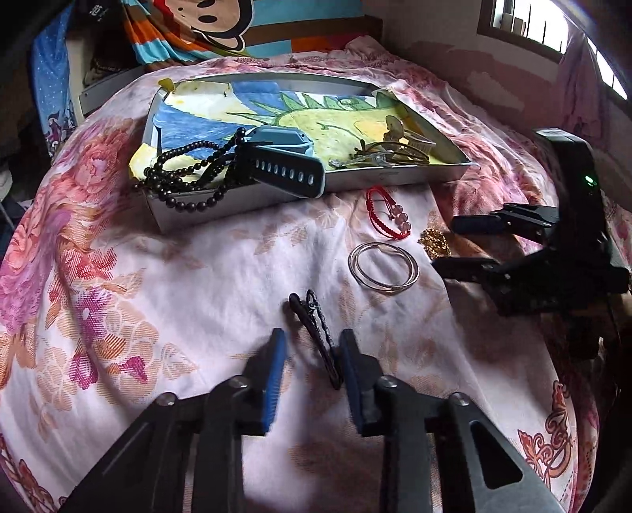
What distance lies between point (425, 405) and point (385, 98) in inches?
16.51

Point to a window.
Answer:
[553,35]

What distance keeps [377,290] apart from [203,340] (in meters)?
0.103

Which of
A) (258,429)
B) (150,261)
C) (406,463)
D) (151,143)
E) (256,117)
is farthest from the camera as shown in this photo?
(256,117)

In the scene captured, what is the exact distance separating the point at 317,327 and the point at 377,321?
34 mm

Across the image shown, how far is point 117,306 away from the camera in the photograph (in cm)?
9.3

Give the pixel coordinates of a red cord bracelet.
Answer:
(389, 215)

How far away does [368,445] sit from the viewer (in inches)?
3.17

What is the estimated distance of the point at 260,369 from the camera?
3.44 inches

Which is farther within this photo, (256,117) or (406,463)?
(256,117)

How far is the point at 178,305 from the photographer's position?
11.8cm

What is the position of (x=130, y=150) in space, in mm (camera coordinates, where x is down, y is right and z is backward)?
(-142, -207, -190)

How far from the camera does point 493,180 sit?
239 millimetres

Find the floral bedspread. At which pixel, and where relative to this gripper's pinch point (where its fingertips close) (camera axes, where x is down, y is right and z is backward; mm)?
[157,296], offset (-23, -86, 14)

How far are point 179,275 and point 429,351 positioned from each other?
143mm

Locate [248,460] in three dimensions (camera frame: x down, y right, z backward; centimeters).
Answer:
(7.1, -2.4, -7.0)

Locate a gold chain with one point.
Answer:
(434, 243)

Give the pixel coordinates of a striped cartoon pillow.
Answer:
(221, 28)

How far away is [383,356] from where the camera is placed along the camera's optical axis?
11.4cm

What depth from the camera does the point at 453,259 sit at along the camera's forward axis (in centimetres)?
16.2

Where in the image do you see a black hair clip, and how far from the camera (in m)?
(320,336), 0.120 m

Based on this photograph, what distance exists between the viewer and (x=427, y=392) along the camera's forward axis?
0.089m

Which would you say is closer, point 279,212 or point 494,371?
point 494,371
